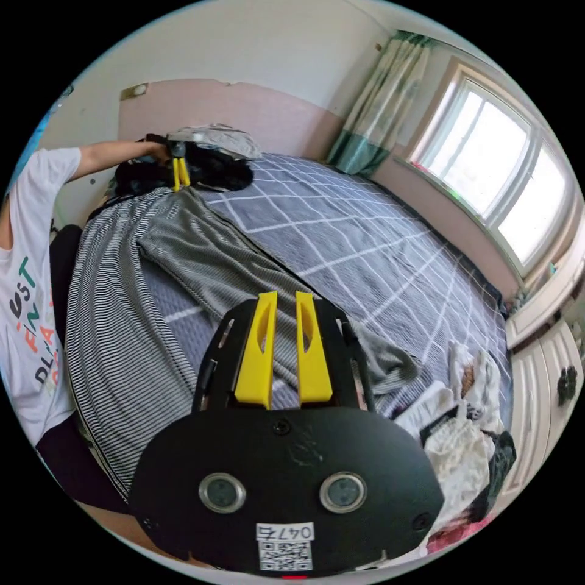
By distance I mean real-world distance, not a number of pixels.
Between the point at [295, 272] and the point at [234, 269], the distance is 130 mm.
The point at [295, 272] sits 361 mm from the camera.
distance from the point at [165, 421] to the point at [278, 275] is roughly 292 mm
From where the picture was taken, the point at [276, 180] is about 640 mm away.
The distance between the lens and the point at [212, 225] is 349 mm.
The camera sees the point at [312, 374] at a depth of 67 mm.
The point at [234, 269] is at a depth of 295 mm.
